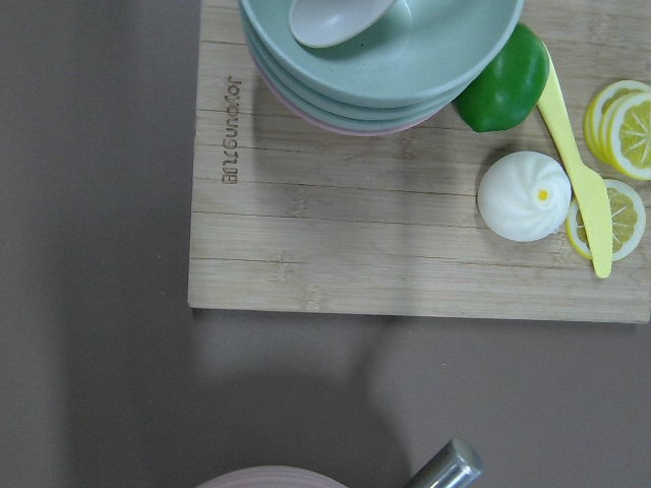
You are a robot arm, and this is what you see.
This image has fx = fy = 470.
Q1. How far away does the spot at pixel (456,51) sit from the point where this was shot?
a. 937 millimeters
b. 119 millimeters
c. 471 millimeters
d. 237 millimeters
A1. d

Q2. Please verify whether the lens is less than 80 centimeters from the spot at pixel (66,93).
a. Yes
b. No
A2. a

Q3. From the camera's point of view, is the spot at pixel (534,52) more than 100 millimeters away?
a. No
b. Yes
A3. b

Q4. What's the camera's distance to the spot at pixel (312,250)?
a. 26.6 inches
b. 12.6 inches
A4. b

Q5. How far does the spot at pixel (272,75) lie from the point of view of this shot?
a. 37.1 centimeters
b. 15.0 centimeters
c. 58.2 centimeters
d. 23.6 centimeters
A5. d

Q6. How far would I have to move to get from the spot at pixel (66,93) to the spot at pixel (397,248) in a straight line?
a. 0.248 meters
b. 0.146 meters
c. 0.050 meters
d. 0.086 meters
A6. a

